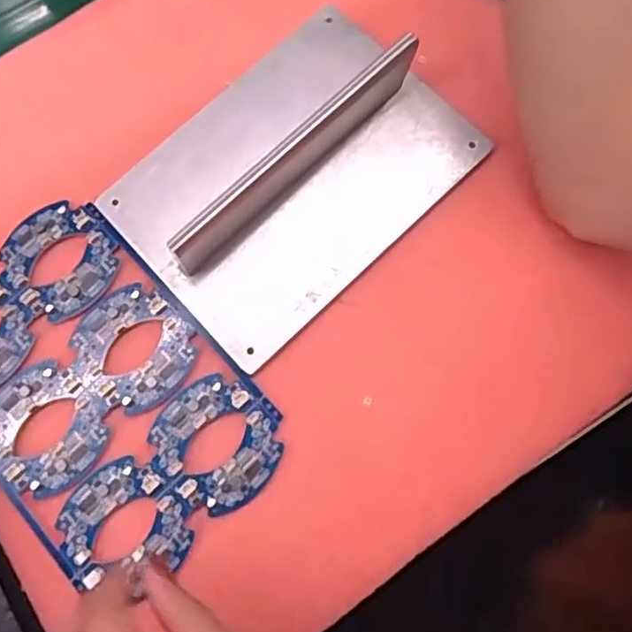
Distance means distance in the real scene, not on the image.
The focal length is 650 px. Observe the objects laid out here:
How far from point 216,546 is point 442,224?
8.58 inches

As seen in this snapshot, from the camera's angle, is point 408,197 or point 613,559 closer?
point 613,559

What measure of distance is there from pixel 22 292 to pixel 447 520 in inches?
10.51

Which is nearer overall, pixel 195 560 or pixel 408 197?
pixel 195 560

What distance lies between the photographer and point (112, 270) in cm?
37.1

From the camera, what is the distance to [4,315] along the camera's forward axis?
359 mm

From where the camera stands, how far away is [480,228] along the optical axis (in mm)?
383

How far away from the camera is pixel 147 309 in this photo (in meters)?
0.37

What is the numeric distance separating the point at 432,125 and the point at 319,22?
0.10m

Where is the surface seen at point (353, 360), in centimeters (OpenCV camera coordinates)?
(2.0, 2.3, 37.6)

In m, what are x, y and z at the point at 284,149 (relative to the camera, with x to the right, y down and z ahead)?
(-0.017, -0.088, 0.335)

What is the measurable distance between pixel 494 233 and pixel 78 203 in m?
0.25

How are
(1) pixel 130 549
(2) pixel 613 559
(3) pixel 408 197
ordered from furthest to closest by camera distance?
1. (3) pixel 408 197
2. (1) pixel 130 549
3. (2) pixel 613 559

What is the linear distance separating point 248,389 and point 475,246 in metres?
0.15

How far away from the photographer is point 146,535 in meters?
0.35

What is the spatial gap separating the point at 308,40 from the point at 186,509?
287 millimetres

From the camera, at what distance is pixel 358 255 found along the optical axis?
14.95 inches

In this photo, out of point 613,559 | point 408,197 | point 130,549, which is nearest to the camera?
point 613,559

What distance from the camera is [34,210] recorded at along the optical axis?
37.5 cm

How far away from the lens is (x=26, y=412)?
35.6cm

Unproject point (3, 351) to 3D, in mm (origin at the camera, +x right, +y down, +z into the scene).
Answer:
(-181, 21, 358)

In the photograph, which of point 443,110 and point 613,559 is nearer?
point 613,559

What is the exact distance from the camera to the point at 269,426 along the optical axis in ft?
1.20
